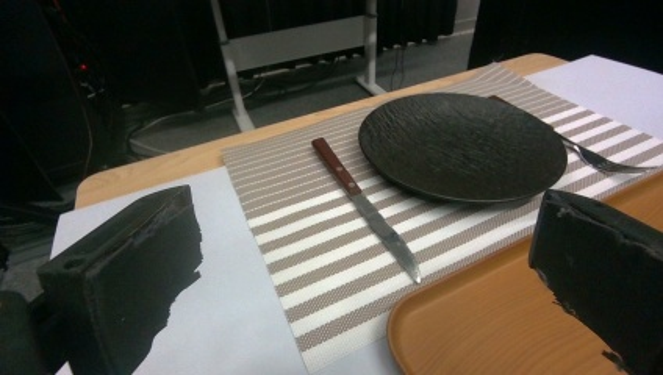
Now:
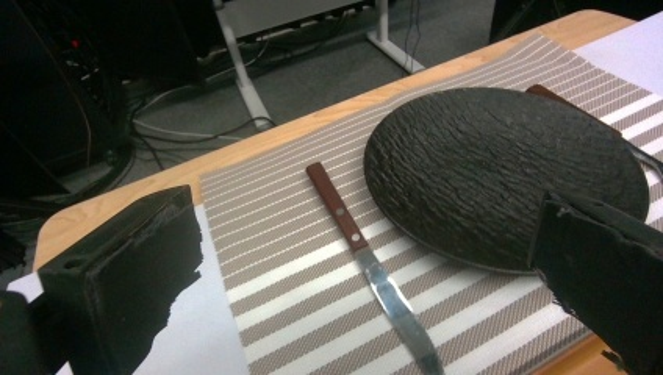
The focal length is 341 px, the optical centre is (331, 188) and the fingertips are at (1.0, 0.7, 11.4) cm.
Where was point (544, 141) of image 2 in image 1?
[497, 130]
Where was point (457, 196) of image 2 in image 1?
[430, 162]
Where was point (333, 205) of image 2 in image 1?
[334, 164]
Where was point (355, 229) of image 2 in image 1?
[351, 180]
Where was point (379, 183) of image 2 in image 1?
[371, 150]
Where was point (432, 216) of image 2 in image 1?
[412, 172]
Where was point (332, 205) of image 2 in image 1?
[333, 164]
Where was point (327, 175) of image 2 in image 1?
[329, 146]
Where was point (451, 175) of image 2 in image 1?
[425, 149]
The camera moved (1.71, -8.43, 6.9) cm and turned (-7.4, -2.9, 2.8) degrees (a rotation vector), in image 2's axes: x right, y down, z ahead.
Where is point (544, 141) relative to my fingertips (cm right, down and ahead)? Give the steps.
Match in image 1: (497, 130)
Lens distortion: small
Corrected for the turn = (497, 130) rotated by (7.4, 2.9, -2.8) degrees = (521, 72)
Parallax in y = 72 - 141 = -69 px
Pixels from centre = 72 - 188 = -116 px
Depth = (focal length * move down - pixels from centre * move ahead) / parallax = (341 * (-8.43) - (-116) * 6.9) / (-69) = (-2874.63 - (-800.4)) / (-69) = -2074.23 / (-69) = 30.1 cm
Right of the camera ~ 19.1 cm
Down from the camera ~ -4.2 cm
From the fingertips = (right, down, depth) - fingertips = (19.1, -4.2, 30.1) - (1.0, 0.7, 11.4) = (18.1, -4.9, 18.7) cm
Between the fingers? no
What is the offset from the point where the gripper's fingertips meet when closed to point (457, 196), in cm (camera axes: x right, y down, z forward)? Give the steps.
Match in image 1: (430, 162)
Lens distortion: small
Corrected for the turn = (430, 162) rotated by (7.4, 2.9, -2.8) degrees = (449, 111)
Parallax in y = 111 - 196 = -85 px
Pixels from centre = 111 - 188 = -77 px
Depth = (focal length * move down - pixels from centre * move ahead) / parallax = (341 * (-8.43) - (-77) * 6.9) / (-85) = (-2874.63 - (-531.3)) / (-85) = -2343.33 / (-85) = 27.6 cm
Right of the camera = (x - centre x) * depth / focal length = (457 - 331) * 27.6 / 341 = 10.2 cm
Down from the camera = (y - centre y) * depth / focal length = (196 - 188) * 27.6 / 341 = 0.6 cm
From the fingertips = (right, down, depth) - fingertips = (10.2, 0.6, 27.6) - (1.0, 0.7, 11.4) = (9.2, -0.1, 16.2) cm
Between the fingers? no
